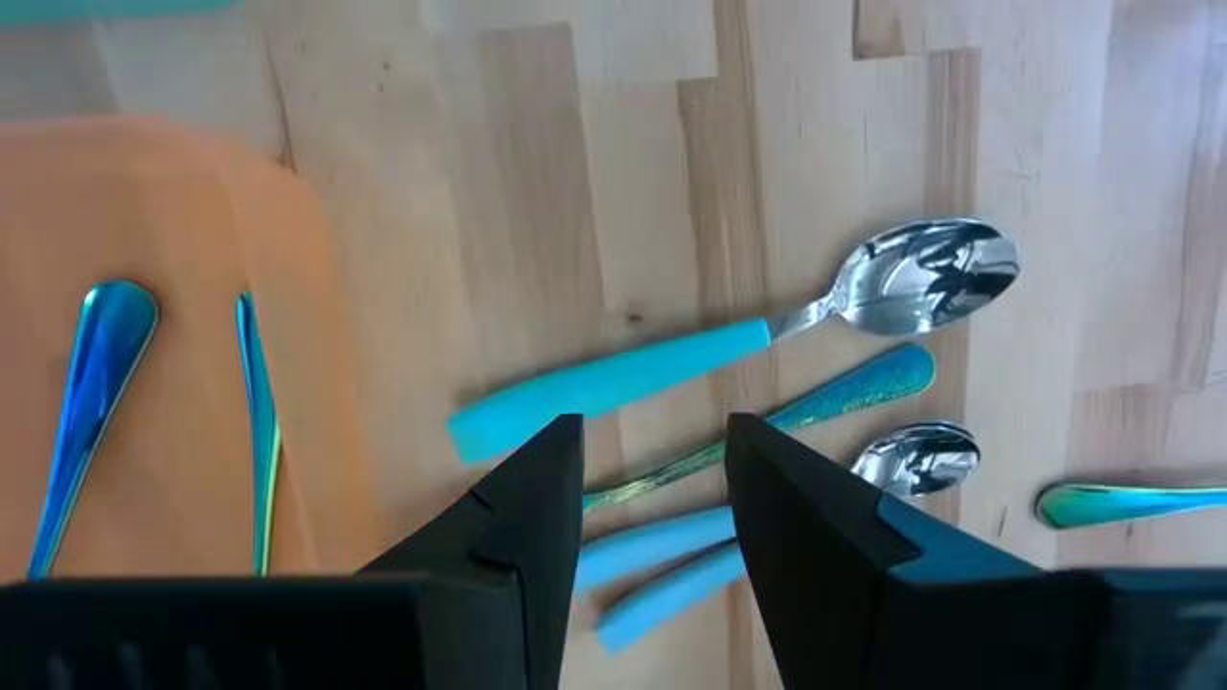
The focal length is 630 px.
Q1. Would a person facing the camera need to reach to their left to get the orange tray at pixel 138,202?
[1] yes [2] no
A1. [2]

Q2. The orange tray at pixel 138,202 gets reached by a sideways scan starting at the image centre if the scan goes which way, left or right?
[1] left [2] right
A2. [1]

